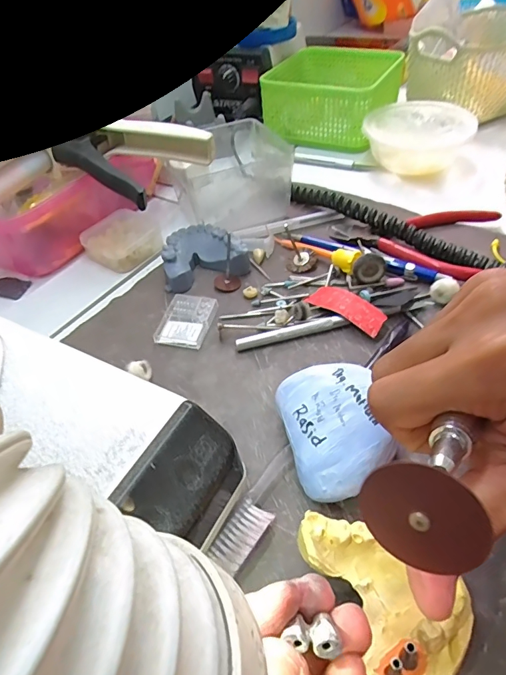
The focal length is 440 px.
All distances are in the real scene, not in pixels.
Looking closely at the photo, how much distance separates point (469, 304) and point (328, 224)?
0.818 ft

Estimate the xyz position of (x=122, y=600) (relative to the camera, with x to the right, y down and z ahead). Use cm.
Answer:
(-1.9, 3.9, 6.6)

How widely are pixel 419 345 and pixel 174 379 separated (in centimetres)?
16.7

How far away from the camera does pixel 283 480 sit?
23.5 centimetres

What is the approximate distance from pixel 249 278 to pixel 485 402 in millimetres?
235

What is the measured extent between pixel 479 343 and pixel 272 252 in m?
0.25

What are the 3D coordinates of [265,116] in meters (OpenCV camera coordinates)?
(0.014, -0.253, 0.509)

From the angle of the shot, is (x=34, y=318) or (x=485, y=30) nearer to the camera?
(x=34, y=318)

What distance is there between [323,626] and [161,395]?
109 millimetres

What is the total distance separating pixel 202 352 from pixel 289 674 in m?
0.21

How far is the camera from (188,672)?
0.245ft

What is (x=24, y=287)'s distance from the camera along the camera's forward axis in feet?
1.21

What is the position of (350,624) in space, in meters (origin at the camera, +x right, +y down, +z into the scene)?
(0.028, 0.081, 0.126)

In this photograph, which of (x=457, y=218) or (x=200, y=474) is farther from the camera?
(x=457, y=218)

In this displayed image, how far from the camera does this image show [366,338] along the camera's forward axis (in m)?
0.30

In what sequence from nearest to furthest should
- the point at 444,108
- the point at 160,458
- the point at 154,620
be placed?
the point at 154,620 < the point at 160,458 < the point at 444,108

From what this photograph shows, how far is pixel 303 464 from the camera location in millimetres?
222

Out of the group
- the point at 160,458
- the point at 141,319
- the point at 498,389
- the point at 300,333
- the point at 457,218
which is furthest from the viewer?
the point at 457,218

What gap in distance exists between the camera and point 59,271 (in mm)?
380

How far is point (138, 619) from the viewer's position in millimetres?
71

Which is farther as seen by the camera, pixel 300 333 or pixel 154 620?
pixel 300 333

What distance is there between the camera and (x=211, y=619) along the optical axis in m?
0.08

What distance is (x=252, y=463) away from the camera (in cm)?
24.3
